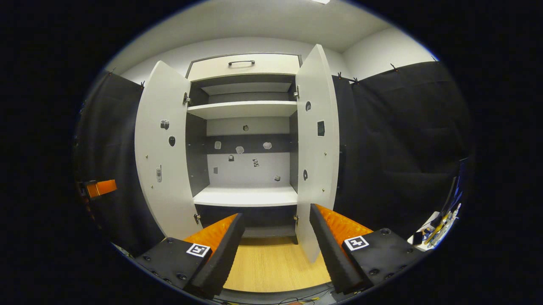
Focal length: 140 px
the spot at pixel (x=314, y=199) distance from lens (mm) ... 138
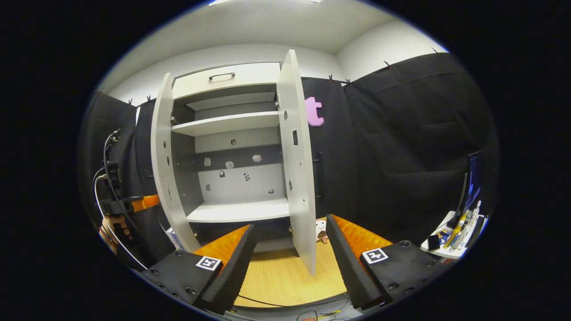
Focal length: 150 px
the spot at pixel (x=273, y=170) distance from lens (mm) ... 315
